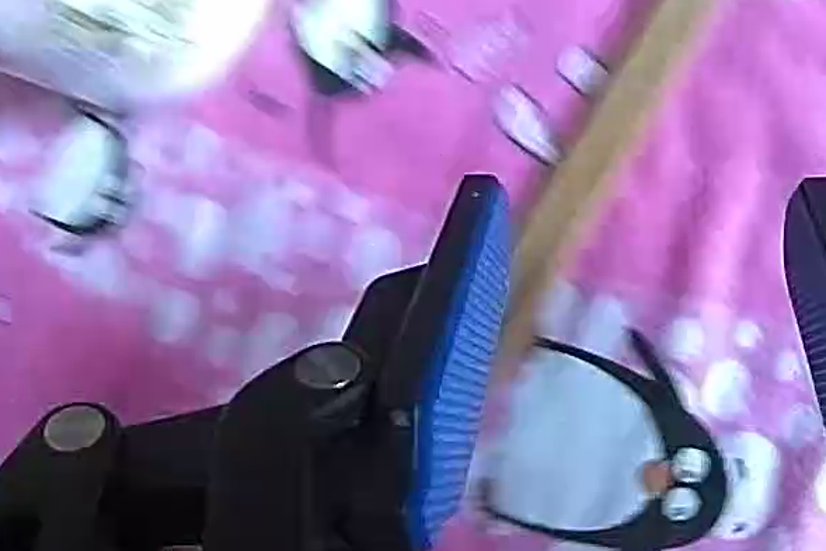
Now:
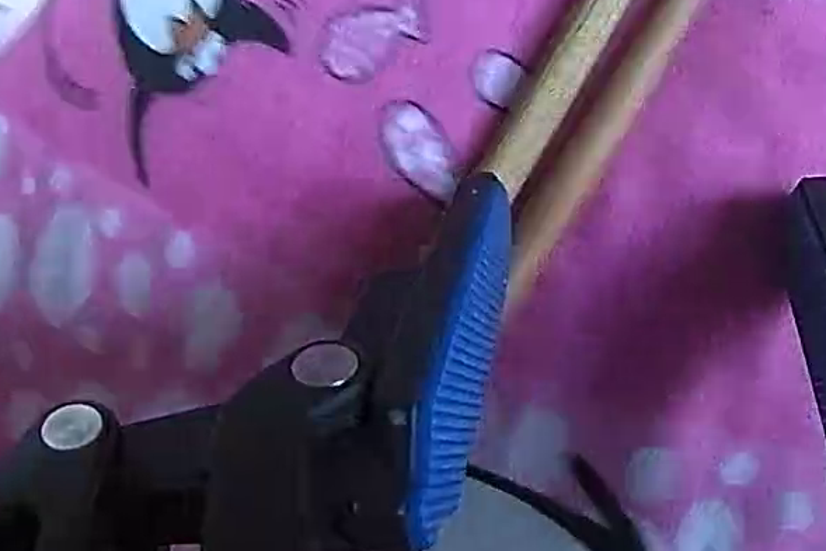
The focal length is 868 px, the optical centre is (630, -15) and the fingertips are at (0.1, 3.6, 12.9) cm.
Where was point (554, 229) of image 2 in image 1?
[616, 173]
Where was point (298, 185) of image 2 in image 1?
[444, 157]
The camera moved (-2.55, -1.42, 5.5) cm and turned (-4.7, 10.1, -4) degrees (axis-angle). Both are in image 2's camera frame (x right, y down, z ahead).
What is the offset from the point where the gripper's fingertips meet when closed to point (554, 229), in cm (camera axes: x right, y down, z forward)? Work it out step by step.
In image 1: (616, 173)
Lens distortion: small
Without the rotation = (616, 173) rotated by (4.7, -10.1, 4) degrees = (451, 96)
Parallax in y = 96 - 229 = -133 px
Pixels from centre = 96 - (-15) = 111 px
Depth = (focal length * move down - pixels from centre * move ahead) / parallax = (868 * (-1.42) - 111 * 5.5) / (-133) = (-1232.56 - 610.5) / (-133) = -1843.06 / (-133) = 13.9 cm
Right of the camera = (x - centre x) * depth / focal length = (554 - 630) * 13.9 / 868 = -1.2 cm
Down from the camera = (y - centre y) * depth / focal length = (229 - (-15)) * 13.9 / 868 = 3.9 cm
From the fingertips = (right, down, depth) - fingertips = (-1.2, 3.9, 13.9) - (0.1, 3.6, 12.9) = (-1.3, 0.3, 1.0) cm
Between the fingers? maybe
